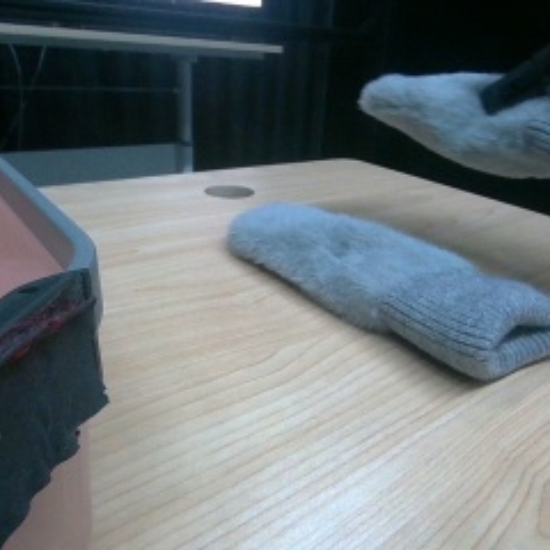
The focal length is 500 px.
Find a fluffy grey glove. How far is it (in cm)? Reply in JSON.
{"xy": [535, 140], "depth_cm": 28.9}
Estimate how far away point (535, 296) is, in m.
0.24
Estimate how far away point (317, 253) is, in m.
0.29
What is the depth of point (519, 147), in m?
0.30
